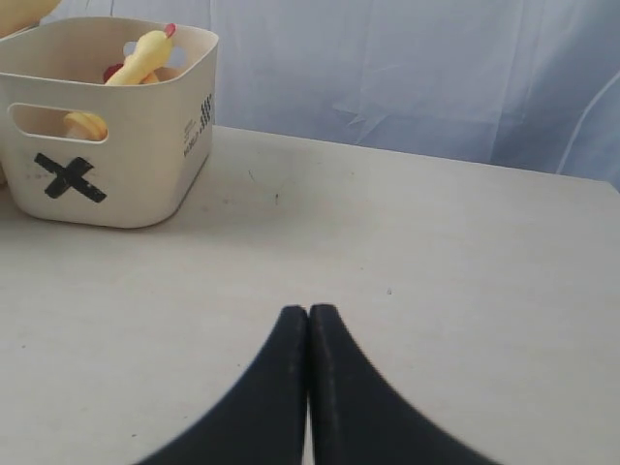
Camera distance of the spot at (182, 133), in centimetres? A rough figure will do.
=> around 44 cm
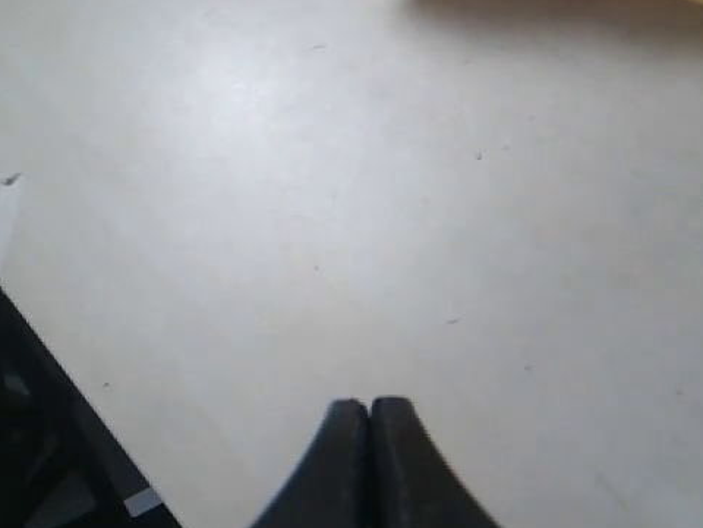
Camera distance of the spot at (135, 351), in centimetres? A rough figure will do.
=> around 40 cm
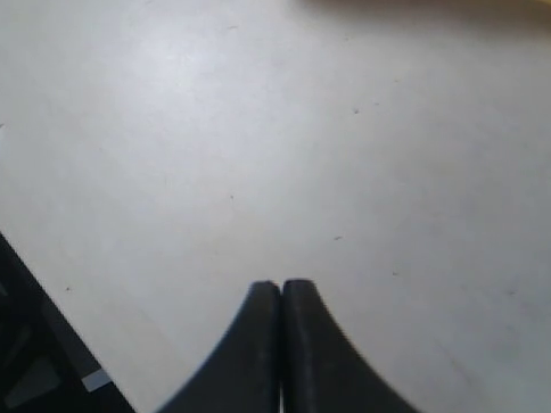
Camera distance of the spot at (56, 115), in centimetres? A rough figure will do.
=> around 45 cm
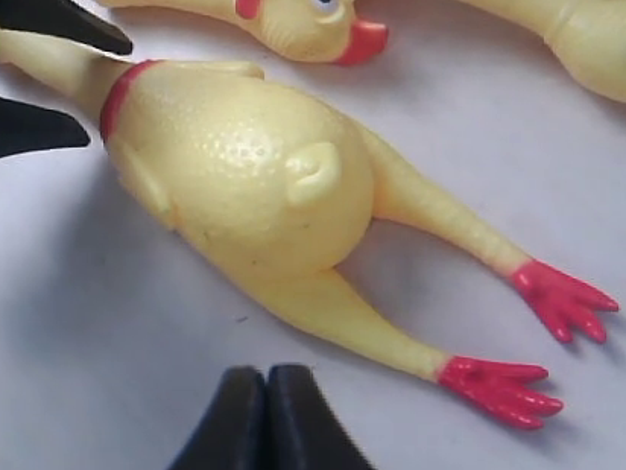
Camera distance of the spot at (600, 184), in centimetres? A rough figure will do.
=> around 33 cm
